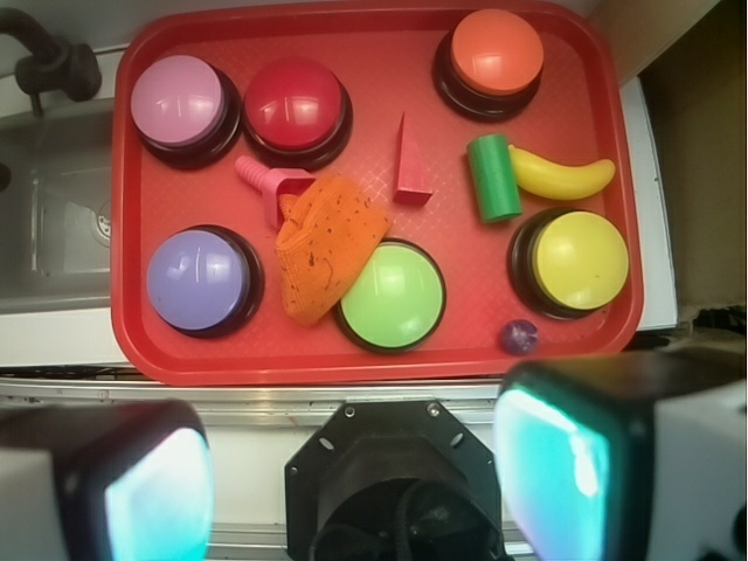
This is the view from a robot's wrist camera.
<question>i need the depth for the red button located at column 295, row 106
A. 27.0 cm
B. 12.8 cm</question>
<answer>A</answer>
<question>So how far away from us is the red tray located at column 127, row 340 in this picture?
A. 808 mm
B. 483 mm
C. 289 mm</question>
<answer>C</answer>
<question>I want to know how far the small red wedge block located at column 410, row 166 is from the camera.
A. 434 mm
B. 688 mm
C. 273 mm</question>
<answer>C</answer>
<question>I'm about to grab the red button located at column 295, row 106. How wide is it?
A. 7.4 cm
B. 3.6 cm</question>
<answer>A</answer>
